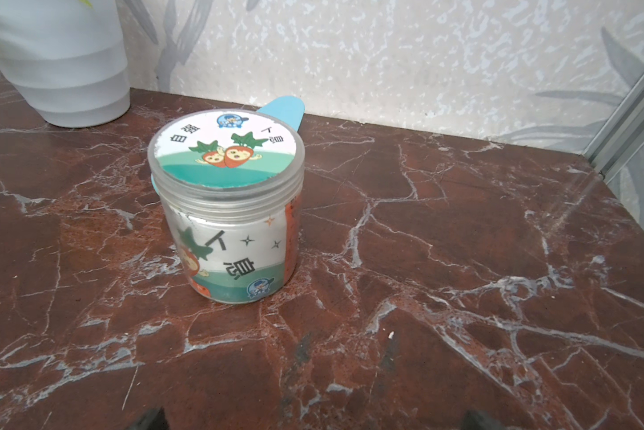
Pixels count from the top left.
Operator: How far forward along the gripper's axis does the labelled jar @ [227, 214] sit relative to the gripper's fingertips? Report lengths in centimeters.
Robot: 7.7
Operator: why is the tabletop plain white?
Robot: It isn't white; the surface is dark reddish-brown with pale marble-like veins.
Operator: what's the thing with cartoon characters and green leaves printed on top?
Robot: a small round lidded jar
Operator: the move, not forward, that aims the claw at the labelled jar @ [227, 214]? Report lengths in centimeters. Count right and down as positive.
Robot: (-3.9, -3.7)
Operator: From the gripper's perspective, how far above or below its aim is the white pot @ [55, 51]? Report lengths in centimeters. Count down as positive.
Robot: -11.6
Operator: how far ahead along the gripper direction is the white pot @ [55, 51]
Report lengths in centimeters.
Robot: 25.4
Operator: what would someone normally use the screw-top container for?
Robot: It's normally used for storing small items or contents under a closed lid.
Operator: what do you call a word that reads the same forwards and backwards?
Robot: A word that reads the same both ways is called a palindrome.
